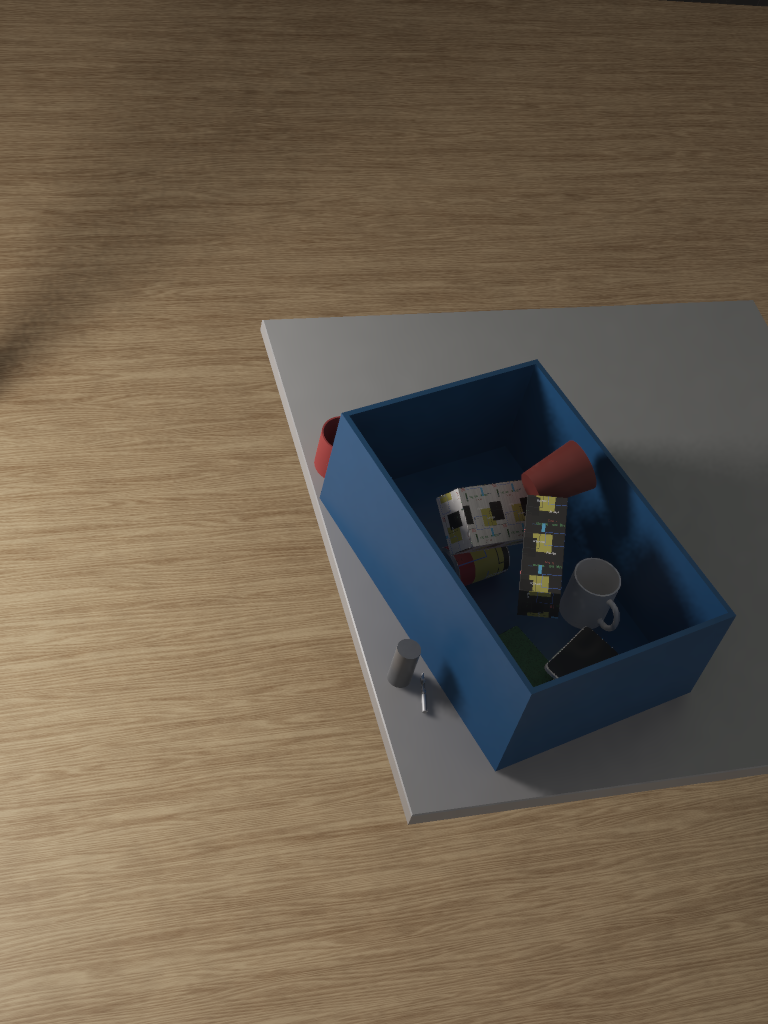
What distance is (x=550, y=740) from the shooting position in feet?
8.654

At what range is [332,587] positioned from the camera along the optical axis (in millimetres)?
3821

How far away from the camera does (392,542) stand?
271.5 cm

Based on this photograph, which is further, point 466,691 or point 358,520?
point 358,520

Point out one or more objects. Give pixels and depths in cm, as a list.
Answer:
- box (483,516): 273.5 cm

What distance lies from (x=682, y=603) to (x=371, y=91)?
2.814 meters

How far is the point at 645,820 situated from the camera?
140.91 inches

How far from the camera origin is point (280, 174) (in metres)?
4.746

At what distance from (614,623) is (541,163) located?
256.5cm

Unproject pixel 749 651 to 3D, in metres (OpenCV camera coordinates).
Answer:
(0.636, 0.243, 2.881)

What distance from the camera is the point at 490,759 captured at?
8.602 ft

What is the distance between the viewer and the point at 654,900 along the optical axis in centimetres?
345.6

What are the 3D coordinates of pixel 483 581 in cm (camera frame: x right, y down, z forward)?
(17.2, 12.0, 286.1)

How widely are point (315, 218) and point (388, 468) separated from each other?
1.882 metres

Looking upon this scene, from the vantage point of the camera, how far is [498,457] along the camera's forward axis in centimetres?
305.9

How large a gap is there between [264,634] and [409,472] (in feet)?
2.801

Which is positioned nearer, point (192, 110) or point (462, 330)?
point (462, 330)
